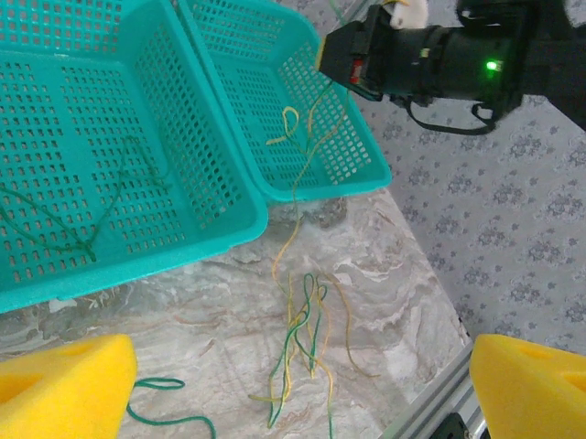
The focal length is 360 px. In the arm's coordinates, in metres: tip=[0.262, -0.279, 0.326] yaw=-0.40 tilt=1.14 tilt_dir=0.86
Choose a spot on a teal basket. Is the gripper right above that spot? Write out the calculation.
Teal basket: pixel (113, 118)
Going straight down, the gripper lands at: (102, 428)
Offset right in the picture ~ -0.086 m, ignoring height (the point only appears right of the landing spot because of the viewpoint)
Offset up in the picture ~ 0.329 m
Picture right, in the arm's axes = (cos(yaw), sin(yaw)) = (cos(-0.40), sin(-0.40)) = (0.921, -0.389)
Picture up, in the arm's axes = (-sin(yaw), cos(yaw)) = (0.389, 0.921)
Move = offset right * picture right + offset up * picture up = -0.086 * (0.921, -0.389) + 0.329 * (0.389, 0.921) = (0.049, 0.336) m
Goal = tip + move = (0.262, -0.279) + (0.049, 0.336) = (0.311, 0.057) m
Distance to move = sqrt(0.049**2 + 0.336**2) = 0.340 m
Lined up (within 0.02 m)? 0.340 >= 0.02, so no
